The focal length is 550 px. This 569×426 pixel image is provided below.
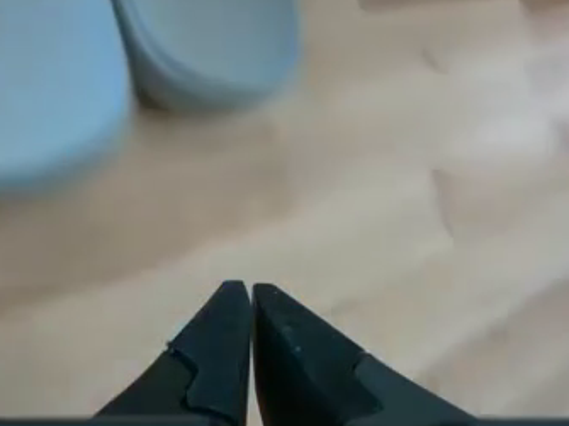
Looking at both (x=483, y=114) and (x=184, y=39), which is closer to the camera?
(x=184, y=39)

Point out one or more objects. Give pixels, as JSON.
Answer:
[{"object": "grey slides", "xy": [45, 34]}]

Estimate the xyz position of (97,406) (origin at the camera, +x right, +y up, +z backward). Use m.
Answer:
(-0.066, -0.068, -0.186)

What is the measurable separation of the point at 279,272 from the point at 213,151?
0.194 feet

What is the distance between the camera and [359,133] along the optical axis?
27.9 centimetres

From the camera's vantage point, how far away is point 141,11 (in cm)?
18.5

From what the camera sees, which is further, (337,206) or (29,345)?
(337,206)

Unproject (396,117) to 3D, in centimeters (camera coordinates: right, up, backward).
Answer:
(5.6, 4.9, -29.5)

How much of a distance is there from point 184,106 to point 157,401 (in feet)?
0.529

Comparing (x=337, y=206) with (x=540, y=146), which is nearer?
(x=337, y=206)

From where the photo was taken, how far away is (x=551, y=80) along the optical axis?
0.385 metres

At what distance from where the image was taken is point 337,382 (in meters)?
0.068

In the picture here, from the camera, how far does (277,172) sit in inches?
9.72

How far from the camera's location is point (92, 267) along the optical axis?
0.631 ft

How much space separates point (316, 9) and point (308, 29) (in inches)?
0.53

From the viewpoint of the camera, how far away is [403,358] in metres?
0.275

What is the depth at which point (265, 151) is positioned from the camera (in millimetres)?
245
